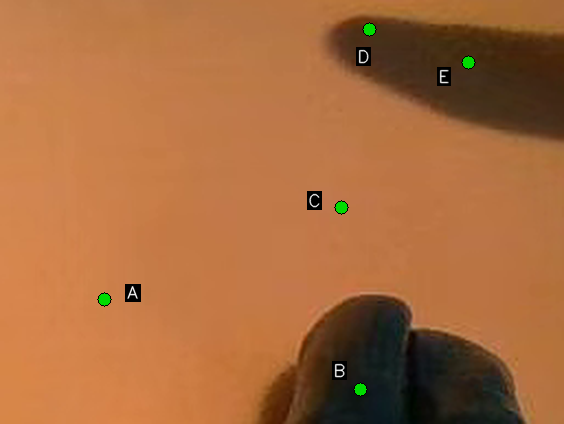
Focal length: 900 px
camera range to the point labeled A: 11.5 cm.
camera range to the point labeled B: 7.5 cm.
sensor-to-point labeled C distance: 12.9 cm.
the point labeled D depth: 15.7 cm.
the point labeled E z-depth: 15.0 cm.
